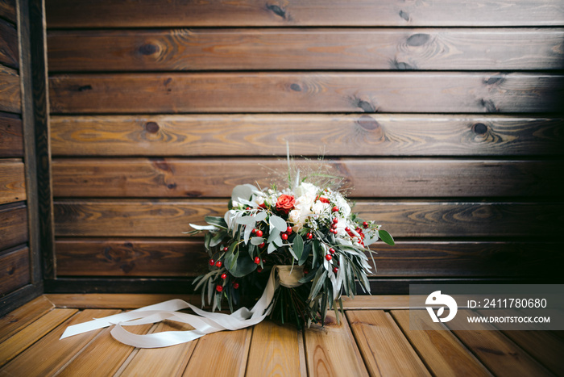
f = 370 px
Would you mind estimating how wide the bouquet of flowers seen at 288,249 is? 406 millimeters.
